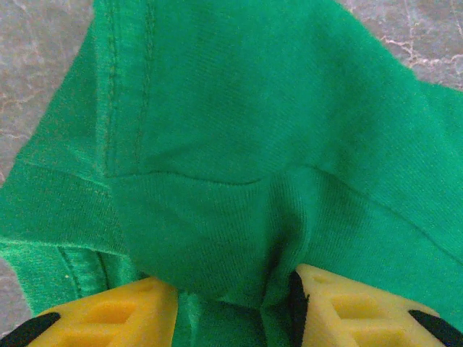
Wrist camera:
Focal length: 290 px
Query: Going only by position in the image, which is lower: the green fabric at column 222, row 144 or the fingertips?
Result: the fingertips
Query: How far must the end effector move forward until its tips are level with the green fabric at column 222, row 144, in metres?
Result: 0.011 m
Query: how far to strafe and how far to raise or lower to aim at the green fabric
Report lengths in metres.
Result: left: 0.003 m and up: 0.043 m
